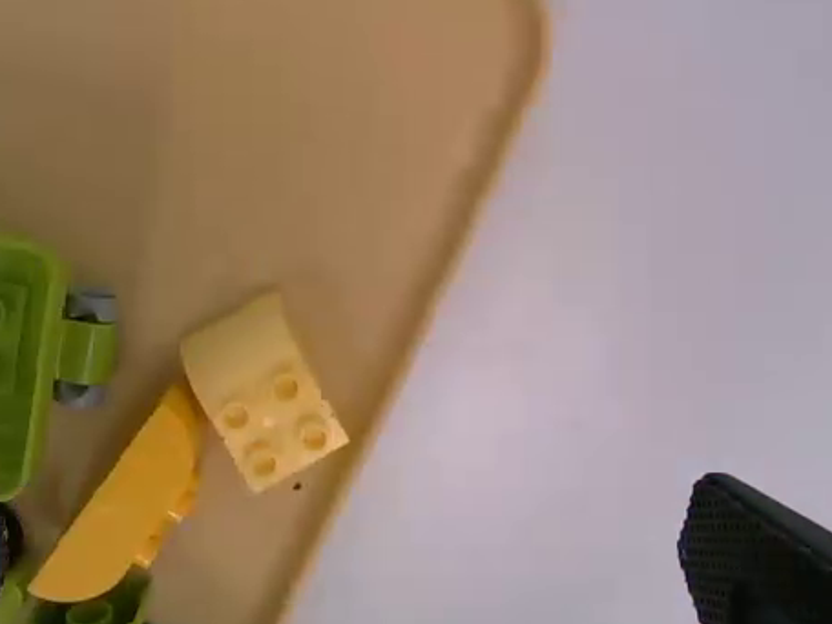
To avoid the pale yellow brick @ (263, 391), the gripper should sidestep right.
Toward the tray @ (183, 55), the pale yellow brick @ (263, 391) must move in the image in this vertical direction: up.
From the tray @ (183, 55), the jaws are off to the right as seen in the photo.
